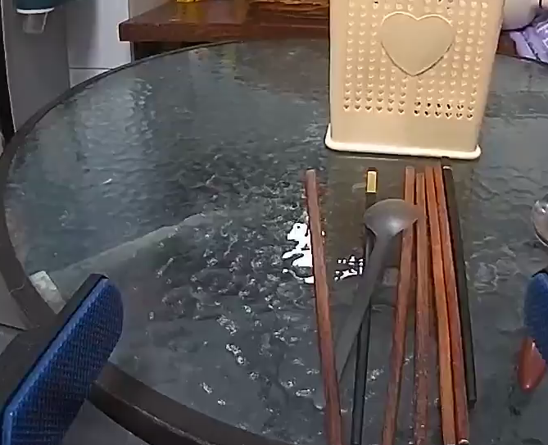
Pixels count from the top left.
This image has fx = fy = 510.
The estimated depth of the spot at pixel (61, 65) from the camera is 102.9 centimeters.
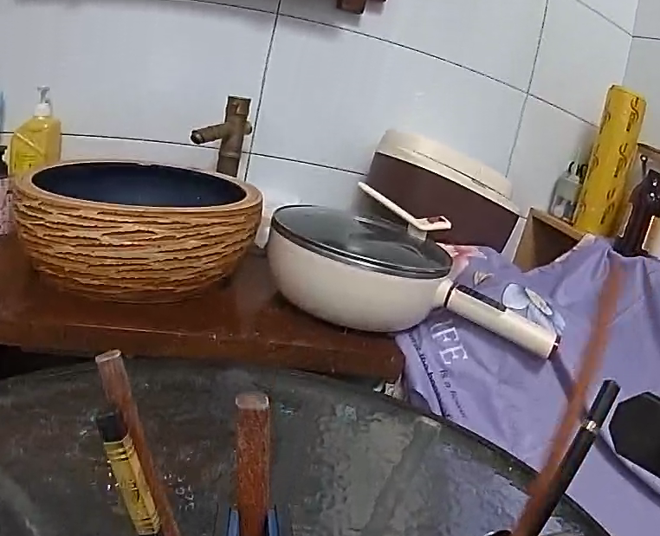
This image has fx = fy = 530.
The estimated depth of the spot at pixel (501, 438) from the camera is 72.5 centimeters.
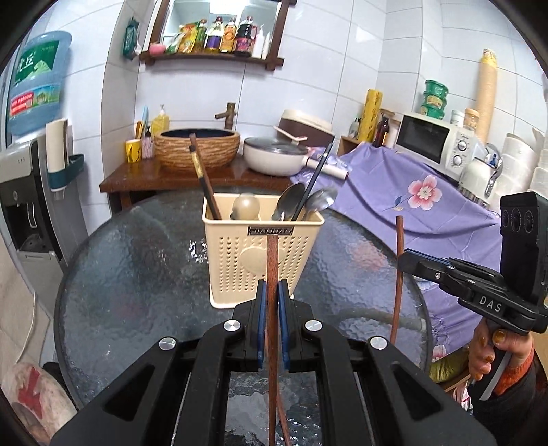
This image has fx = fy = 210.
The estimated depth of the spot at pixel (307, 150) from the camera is 86.6 centimeters.
